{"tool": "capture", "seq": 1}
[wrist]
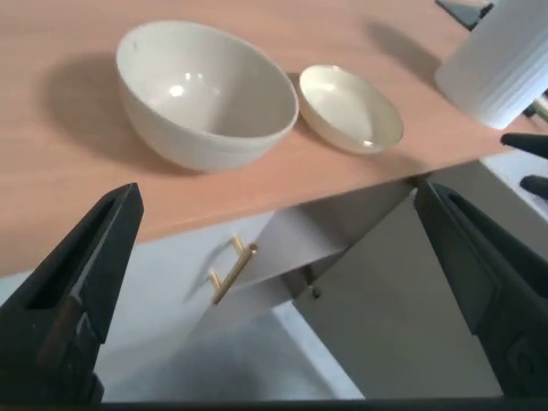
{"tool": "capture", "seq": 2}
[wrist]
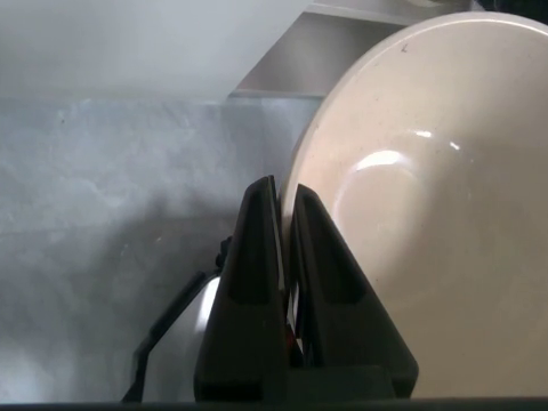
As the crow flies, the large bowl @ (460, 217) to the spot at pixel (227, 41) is 15.2 in.
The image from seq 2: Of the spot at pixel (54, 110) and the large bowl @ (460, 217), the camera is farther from the spot at pixel (54, 110).
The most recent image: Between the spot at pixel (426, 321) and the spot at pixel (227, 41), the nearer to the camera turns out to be the spot at pixel (426, 321).
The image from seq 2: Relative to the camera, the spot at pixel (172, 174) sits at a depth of 29.7 in.
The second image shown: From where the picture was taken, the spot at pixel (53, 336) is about 25.9 in away.
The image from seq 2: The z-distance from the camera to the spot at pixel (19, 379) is 25.0 in.
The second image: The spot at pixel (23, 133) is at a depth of 25.2 in.
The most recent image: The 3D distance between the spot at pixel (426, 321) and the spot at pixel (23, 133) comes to 28.7 in.
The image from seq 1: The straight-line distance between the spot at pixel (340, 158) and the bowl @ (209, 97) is 5.8 in.
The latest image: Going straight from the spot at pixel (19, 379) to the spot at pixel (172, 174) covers 18.6 in.
